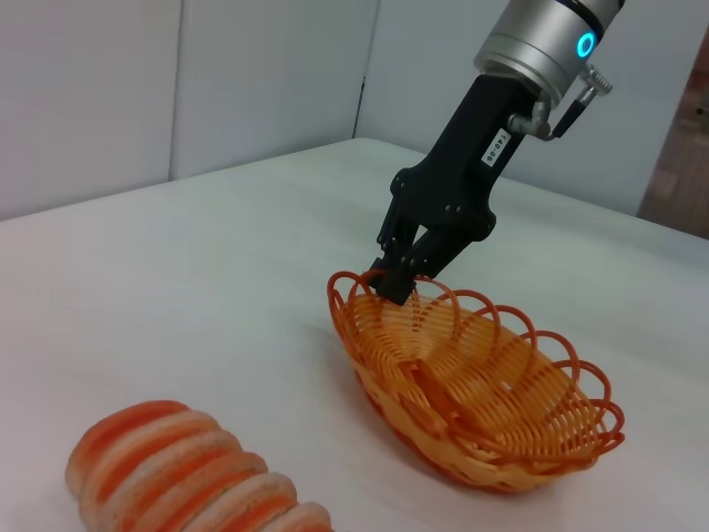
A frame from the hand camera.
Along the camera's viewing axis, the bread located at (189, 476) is 9.0 in out.
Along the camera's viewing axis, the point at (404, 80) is 34.4 in out.
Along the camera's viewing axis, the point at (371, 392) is 14.1 in out.
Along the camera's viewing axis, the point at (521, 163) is 33.2 in out.
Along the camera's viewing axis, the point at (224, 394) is 14.1 in out.
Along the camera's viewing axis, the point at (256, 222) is 22.8 in out.
